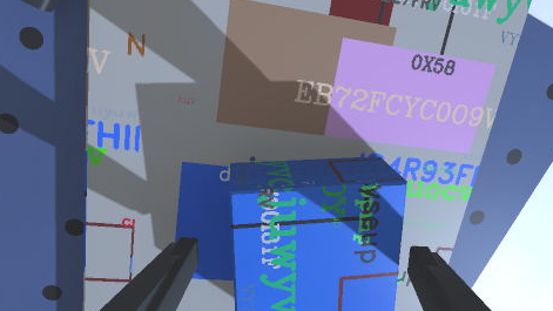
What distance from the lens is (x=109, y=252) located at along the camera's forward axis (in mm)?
149

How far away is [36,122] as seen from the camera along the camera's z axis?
0.464ft

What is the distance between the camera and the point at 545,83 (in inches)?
6.14

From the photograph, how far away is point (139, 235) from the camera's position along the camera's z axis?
0.484 feet

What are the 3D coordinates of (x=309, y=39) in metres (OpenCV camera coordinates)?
(0.012, -0.041, 0.130)

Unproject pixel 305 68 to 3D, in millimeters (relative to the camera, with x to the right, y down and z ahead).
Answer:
(11, -31, 133)

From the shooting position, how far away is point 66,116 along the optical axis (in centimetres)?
14.2

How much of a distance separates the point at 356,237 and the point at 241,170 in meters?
0.046

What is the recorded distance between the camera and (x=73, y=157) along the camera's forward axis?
0.147 m

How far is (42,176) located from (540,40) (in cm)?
20.7

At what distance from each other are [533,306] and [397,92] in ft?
0.499

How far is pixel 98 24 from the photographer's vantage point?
0.122 meters

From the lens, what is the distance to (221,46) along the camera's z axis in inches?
5.03

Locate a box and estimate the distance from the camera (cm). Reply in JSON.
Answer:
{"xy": [315, 249], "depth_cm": 12.6}

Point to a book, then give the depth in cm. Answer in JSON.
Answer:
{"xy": [288, 88], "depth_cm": 13.5}
